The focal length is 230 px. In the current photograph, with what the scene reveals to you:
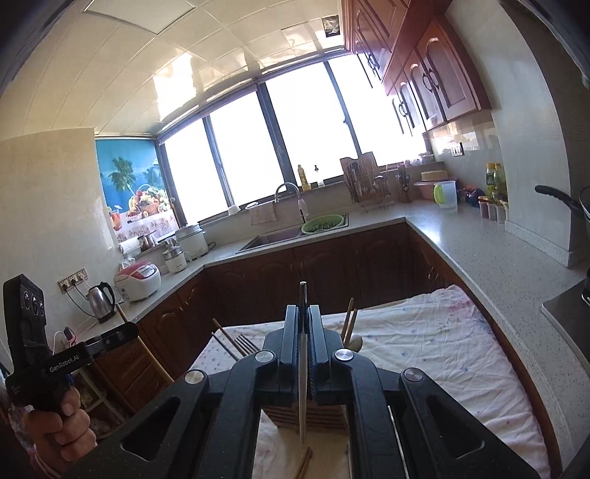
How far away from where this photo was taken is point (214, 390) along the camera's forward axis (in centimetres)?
6.2

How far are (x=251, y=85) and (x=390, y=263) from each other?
199.1 cm

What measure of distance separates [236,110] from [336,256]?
175.0 cm

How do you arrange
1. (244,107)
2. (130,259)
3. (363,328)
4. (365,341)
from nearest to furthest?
(365,341) → (363,328) → (130,259) → (244,107)

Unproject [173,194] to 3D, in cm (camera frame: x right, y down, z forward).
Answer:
(-143.6, -66.2, 223.1)

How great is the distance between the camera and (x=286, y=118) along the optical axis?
182.2cm

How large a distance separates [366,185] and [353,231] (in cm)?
44.0

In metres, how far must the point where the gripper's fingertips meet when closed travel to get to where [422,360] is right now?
0.386

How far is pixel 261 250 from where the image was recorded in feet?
4.844

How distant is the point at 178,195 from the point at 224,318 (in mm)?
1536

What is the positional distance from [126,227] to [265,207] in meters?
1.307

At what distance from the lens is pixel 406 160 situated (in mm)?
1618

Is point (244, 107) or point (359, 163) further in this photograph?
point (244, 107)

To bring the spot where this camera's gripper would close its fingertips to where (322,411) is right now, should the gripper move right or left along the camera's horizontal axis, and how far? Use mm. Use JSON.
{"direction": "right", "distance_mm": 30}

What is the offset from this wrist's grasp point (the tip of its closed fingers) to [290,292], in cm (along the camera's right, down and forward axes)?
(-6.5, 22.7, 139.5)

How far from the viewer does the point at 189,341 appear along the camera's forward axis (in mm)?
1283

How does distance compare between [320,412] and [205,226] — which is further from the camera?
[205,226]

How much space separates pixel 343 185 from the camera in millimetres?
1744

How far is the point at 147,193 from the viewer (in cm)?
188.1

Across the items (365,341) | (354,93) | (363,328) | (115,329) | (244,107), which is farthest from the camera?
(244,107)

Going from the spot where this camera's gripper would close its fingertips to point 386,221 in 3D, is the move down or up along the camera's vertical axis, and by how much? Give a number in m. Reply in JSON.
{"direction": "up", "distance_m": 0.216}

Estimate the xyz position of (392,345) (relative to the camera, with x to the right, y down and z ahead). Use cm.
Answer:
(20.6, 20.5, 44.6)

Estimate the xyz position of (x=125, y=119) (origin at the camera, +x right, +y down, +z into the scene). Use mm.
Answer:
(-1590, -1222, 1339)

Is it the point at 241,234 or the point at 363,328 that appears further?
the point at 241,234

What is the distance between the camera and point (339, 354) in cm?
7.7

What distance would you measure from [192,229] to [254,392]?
2.057m

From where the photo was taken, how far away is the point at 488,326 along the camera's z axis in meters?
0.363
